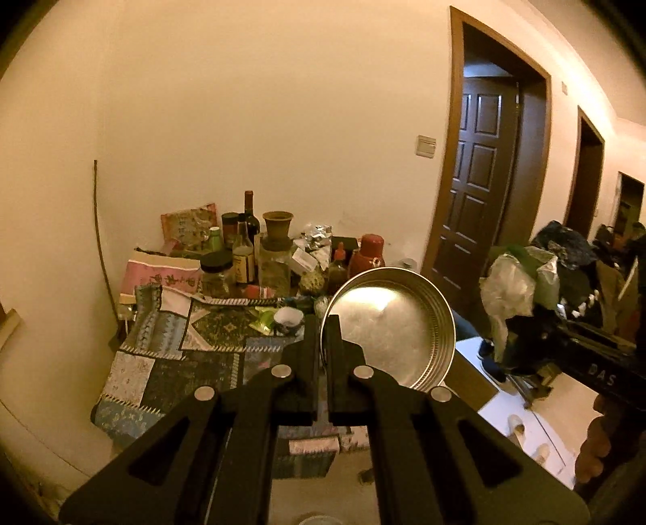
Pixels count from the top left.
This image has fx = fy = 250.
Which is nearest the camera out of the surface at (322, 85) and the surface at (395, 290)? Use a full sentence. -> Weighing the surface at (322, 85) against the surface at (395, 290) for camera distance, the nearer is the surface at (395, 290).
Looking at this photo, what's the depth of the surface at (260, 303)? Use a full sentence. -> The estimated depth of the surface at (260, 303) from the camera is 0.625m.
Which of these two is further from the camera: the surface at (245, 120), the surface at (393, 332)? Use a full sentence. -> Between the surface at (245, 120) and the surface at (393, 332), the greater distance from the camera belongs to the surface at (245, 120).
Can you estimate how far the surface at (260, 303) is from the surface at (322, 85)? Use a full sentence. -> The estimated distance from the surface at (260, 303) to the surface at (322, 85) is 0.692m.
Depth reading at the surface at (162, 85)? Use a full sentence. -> In this image, the depth of the surface at (162, 85) is roughly 0.524m.
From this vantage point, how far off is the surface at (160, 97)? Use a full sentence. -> The surface at (160, 97) appears at a camera distance of 0.544m.
